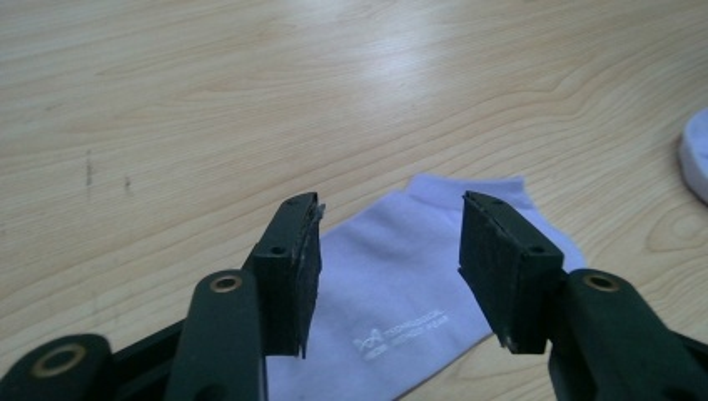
**Please tell me the depth of point (x=96, y=211) as seen from the camera. Use inches. Tell me briefly.**
About 7.9 inches.

**checking depth order, point (x=306, y=96) or point (x=483, y=380) nearer the camera? Answer in a sentence.**
The nearer one is point (x=483, y=380).

**Tell me: point (x=480, y=226) or point (x=673, y=102), which is nearer the camera? Answer in a sentence.**
It looks like point (x=480, y=226) is nearer.

**Which object has the greater depth, point (x=191, y=147) or point (x=114, y=244)? Answer in a sentence.**
Point (x=191, y=147) is the farther one.

**Between point (x=483, y=380) and point (x=480, y=226), how far is it? Use inches. Tell me briefly.**
Just about 3.8 inches.

